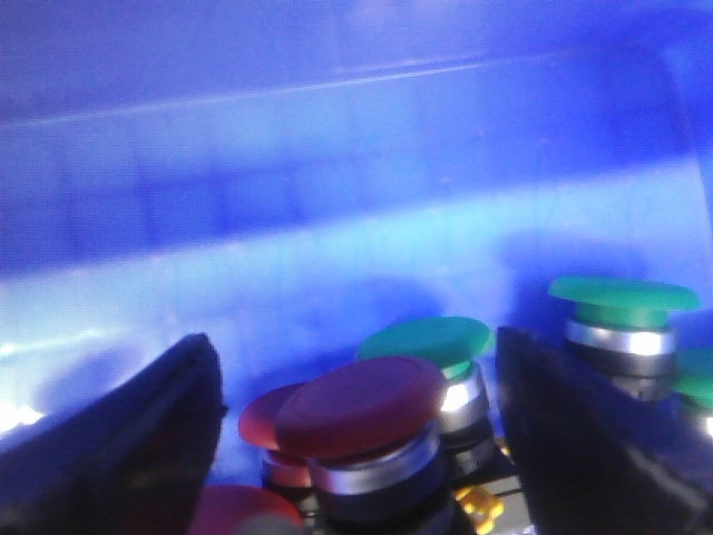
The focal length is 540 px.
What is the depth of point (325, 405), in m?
0.120
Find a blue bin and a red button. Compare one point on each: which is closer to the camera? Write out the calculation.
Blue bin: at (285, 178), depth ≈ 17.0 cm
Red button: at (368, 406), depth ≈ 11.5 cm
Depths: 11.5 < 17.0
Closer: red button
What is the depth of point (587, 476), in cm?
8.1
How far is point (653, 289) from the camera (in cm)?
15.0
